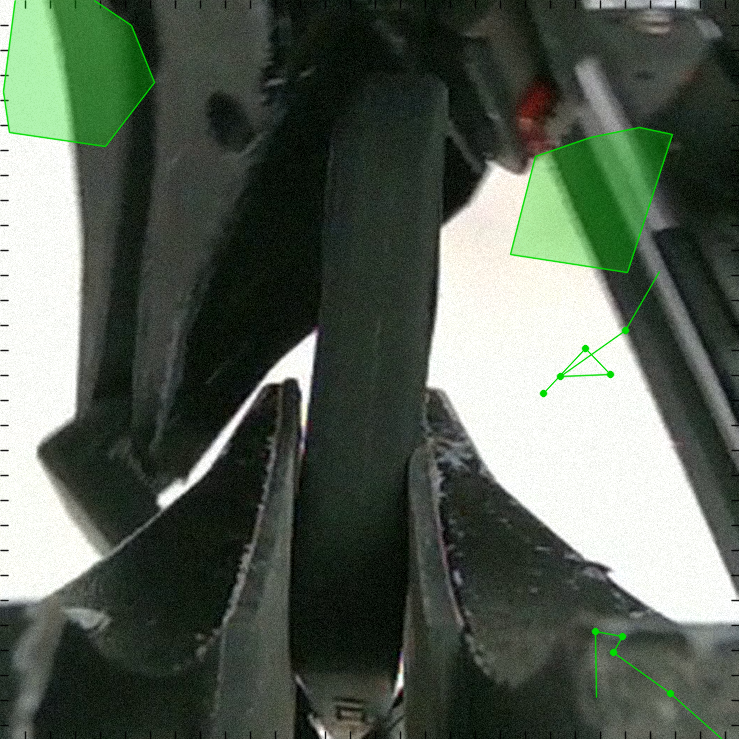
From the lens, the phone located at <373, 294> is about 0.124 m away.
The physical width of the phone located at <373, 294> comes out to 0.012 m.
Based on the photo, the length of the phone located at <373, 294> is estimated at 0.076 m.
